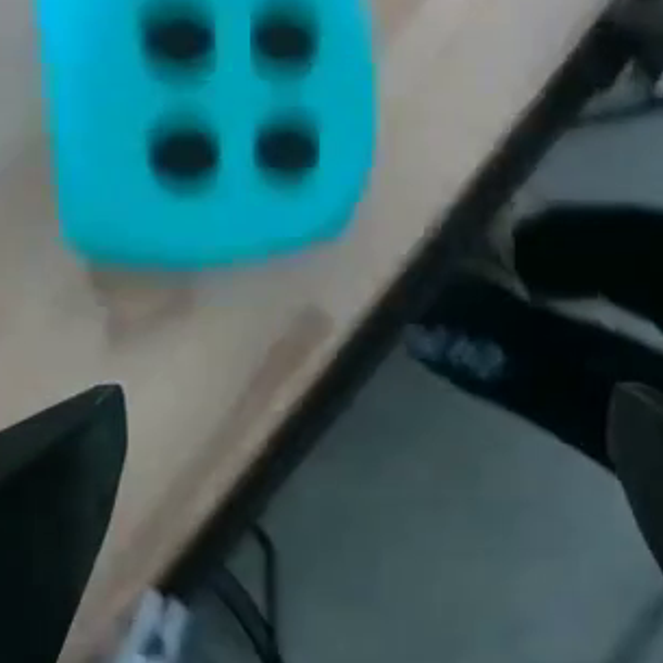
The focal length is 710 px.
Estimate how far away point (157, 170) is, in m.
0.162
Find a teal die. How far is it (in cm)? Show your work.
Pixel: (207, 51)
Opposite edges: (48, 106), (373, 78)
Apparent size = sqrt((373 - 48)^2 + (106 - 78)^2) = 326 px
Real size: about 7.8 cm
Depth = focal length * real size / apparent size = 710 * 7.8 / 326 = 17.0 cm
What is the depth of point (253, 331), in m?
0.269
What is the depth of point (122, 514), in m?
0.270
